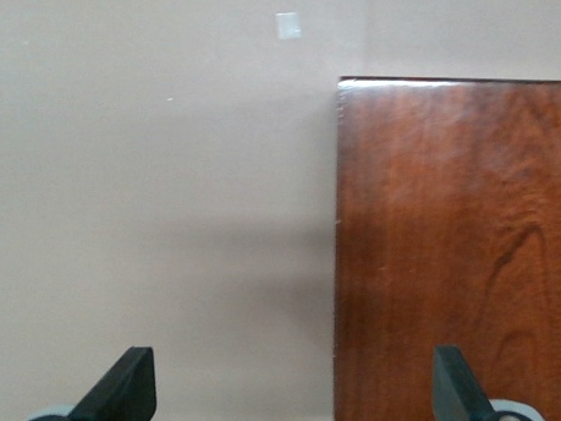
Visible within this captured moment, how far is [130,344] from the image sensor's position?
645 millimetres

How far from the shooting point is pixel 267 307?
61.5cm

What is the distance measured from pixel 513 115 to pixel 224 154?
1.126 ft

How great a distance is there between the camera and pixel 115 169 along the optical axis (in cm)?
60.1

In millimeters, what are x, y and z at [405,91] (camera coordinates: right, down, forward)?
(95, -91, 350)

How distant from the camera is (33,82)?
59.1 cm

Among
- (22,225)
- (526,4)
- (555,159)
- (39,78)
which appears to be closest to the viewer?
(555,159)

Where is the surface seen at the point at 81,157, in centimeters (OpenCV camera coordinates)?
(-24.4, -6.6, 60.3)

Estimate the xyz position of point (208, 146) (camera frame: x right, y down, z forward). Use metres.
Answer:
(-0.087, -0.079, 0.584)

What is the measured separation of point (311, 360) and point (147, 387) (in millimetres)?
495

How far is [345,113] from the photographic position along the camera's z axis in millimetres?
358

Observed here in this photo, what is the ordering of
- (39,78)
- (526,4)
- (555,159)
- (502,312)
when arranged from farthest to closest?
(39,78), (526,4), (502,312), (555,159)

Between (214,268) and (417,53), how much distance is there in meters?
0.362

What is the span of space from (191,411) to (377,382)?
0.346m

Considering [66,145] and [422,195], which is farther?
[66,145]

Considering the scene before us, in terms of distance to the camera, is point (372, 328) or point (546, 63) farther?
point (546, 63)

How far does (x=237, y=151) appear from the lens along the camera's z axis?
1.907ft

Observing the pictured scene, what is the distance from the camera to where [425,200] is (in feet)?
1.196

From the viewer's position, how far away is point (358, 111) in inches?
14.06

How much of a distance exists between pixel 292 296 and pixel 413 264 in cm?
25.9

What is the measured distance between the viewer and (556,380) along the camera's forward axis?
38.3cm

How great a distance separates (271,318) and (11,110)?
41.0 cm

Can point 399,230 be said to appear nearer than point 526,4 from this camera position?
Yes
